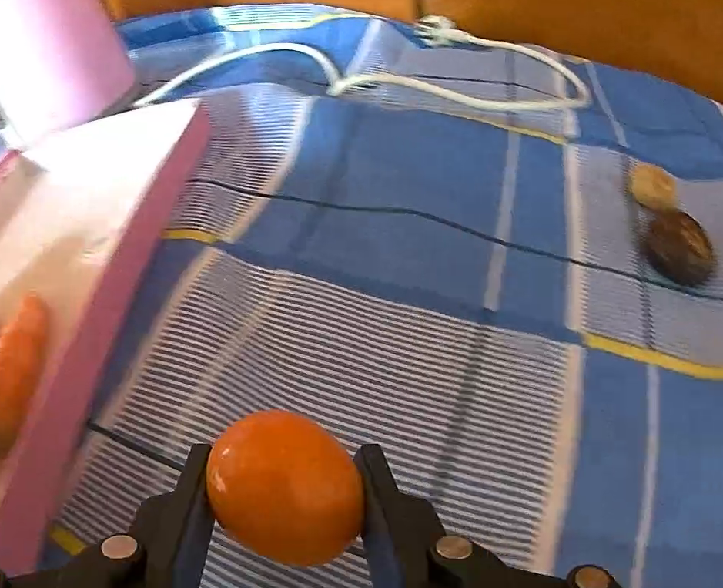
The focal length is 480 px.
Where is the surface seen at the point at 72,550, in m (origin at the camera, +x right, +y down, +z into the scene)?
(-0.101, 0.092, 0.128)

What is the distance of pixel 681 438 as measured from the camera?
149 millimetres

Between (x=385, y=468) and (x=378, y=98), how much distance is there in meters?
0.264

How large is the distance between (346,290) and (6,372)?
0.503 ft

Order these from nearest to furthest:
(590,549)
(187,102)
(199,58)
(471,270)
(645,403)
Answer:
(590,549), (645,403), (471,270), (187,102), (199,58)

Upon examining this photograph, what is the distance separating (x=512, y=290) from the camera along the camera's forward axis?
0.204m

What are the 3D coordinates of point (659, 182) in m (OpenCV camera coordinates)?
(0.170, -0.064, 0.224)

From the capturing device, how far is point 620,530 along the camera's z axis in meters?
0.129

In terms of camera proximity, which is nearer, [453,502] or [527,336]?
[453,502]

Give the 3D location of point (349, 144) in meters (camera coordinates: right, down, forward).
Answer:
(-0.005, -0.087, 0.268)

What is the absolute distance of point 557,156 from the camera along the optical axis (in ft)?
0.869

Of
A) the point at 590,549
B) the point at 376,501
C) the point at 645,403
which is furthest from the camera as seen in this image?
the point at 645,403

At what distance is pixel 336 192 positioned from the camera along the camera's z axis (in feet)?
0.829

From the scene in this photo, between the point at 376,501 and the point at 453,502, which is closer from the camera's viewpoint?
the point at 376,501

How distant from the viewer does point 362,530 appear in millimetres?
100

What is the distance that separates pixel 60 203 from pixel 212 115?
0.127 m

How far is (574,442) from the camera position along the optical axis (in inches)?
6.06

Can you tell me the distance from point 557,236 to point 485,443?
0.119 metres

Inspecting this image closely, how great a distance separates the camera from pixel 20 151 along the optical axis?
0.304 metres

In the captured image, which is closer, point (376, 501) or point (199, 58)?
point (376, 501)

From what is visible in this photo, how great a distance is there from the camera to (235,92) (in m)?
0.316

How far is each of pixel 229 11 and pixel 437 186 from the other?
1.082 ft

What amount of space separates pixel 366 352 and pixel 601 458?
0.100m
